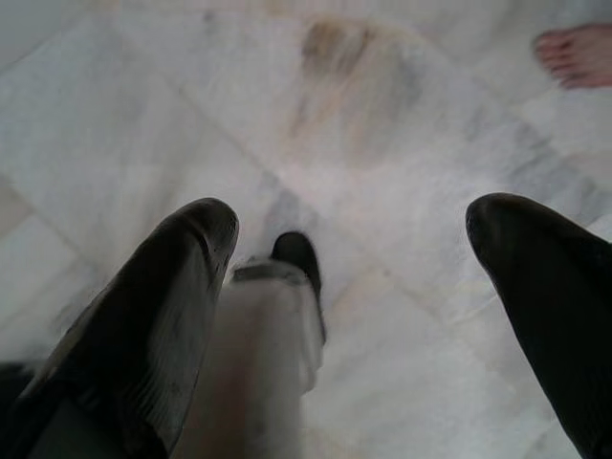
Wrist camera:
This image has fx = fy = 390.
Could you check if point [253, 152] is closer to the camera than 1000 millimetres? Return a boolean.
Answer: true
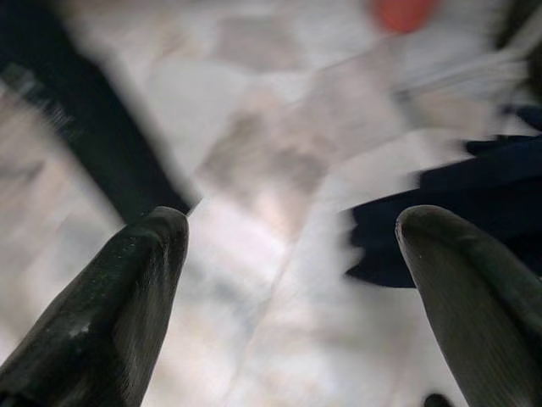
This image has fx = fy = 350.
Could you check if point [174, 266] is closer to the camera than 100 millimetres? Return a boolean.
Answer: true
